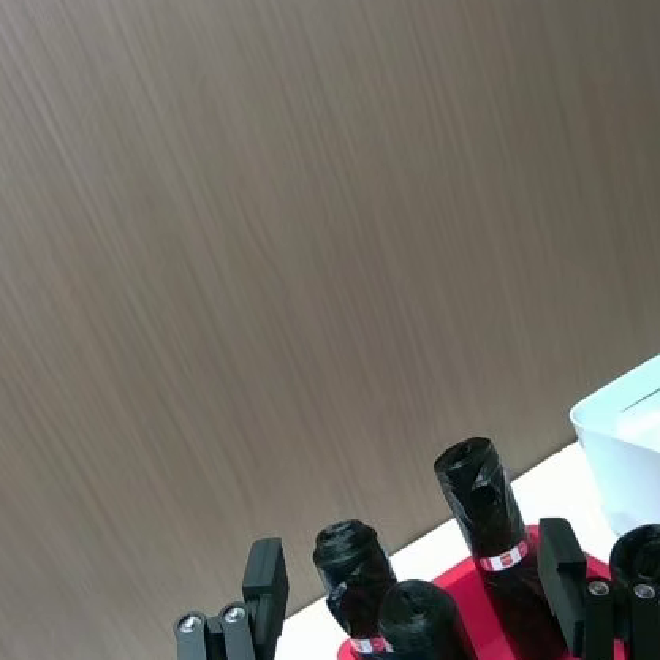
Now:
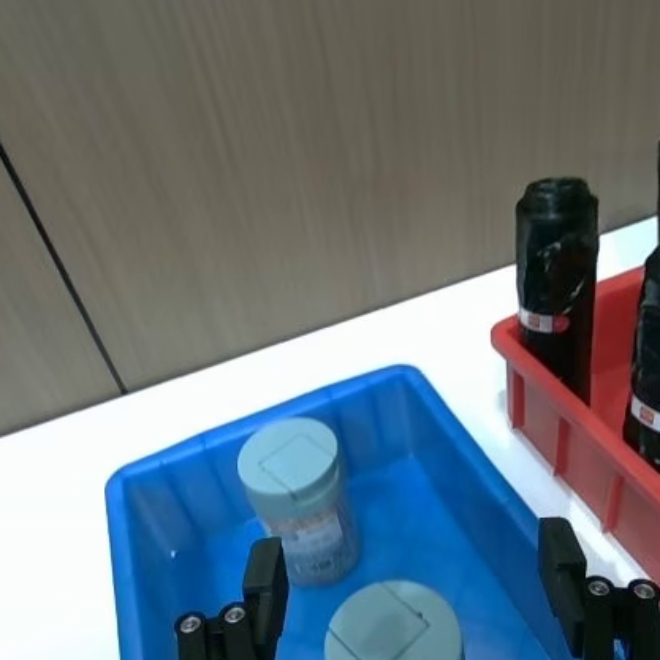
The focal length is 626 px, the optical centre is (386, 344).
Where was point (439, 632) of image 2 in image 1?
out of view
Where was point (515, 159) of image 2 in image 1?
[375, 461]
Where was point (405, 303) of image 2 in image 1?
[307, 610]
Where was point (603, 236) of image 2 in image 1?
hidden
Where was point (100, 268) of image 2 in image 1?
[2, 652]
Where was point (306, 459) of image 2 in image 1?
out of view
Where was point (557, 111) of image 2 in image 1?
[401, 415]
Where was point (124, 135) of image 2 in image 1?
[16, 533]
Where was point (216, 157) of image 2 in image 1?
[100, 530]
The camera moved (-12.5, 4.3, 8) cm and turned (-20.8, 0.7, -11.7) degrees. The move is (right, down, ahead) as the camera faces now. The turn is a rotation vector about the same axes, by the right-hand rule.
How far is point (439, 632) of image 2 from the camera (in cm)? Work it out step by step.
Match in image 1: out of view, so can't triangulate
Estimated depth ≈ 21.3 cm
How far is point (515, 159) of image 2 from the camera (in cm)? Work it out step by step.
Match in image 1: (375, 461)
Lens distortion: small
Corrected for the turn = (375, 461) rotated by (20.8, -0.7, 11.7) degrees = (367, 227)
Shift in x = 367 - 515 = -148 px
Pixels from centre = 367 - 386 = -19 px
Depth = (focal length * move right - pixels from centre * move ahead) / shift = (626 * (-12.5) - (-19) * 8) / (-148) = (-7825 - (-152)) / (-148) = -7673 / (-148) = 51.8 cm
